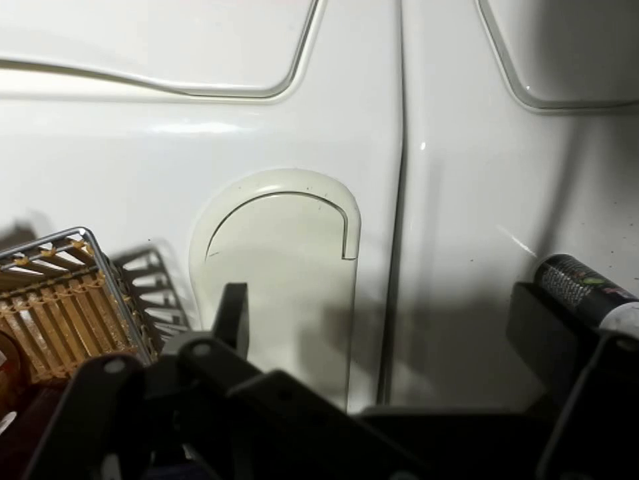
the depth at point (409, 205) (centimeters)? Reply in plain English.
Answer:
40.0 cm, roughly.
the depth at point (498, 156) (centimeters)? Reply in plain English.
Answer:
39.2 cm, roughly.
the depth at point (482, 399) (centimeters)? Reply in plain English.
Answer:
46.4 cm, roughly.
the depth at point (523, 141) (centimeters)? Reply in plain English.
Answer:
39.0 cm, roughly.
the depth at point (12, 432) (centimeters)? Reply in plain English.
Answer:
34.3 cm, roughly.
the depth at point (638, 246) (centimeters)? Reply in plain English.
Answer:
42.3 cm, roughly.
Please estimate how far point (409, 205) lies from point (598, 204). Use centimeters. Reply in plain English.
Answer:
Around 15.2 cm.
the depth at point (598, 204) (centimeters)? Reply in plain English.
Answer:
Maybe 40.9 cm.
